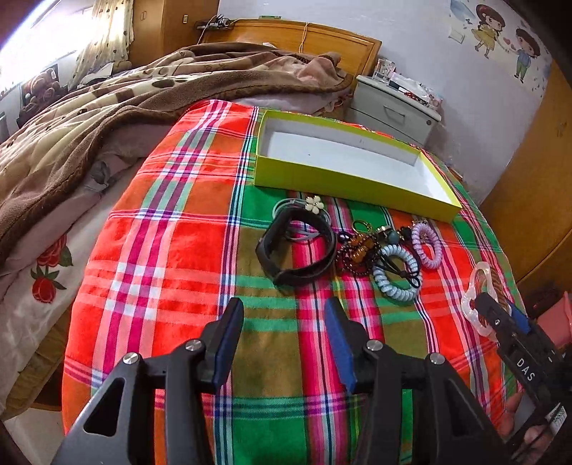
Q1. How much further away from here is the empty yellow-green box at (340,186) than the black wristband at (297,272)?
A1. 6.5 cm farther.

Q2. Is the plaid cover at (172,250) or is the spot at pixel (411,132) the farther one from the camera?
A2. the spot at pixel (411,132)

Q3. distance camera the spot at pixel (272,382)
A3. Depth: 11.1 cm.

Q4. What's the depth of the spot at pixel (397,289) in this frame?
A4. The depth is 15.7 cm.

